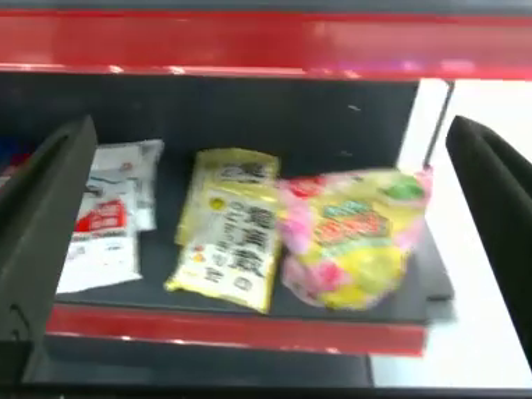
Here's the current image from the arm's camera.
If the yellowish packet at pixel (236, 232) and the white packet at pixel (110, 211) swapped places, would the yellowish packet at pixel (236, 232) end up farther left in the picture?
Yes

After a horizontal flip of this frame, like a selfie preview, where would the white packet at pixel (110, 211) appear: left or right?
Right

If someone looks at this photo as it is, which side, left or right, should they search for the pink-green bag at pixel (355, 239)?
Right

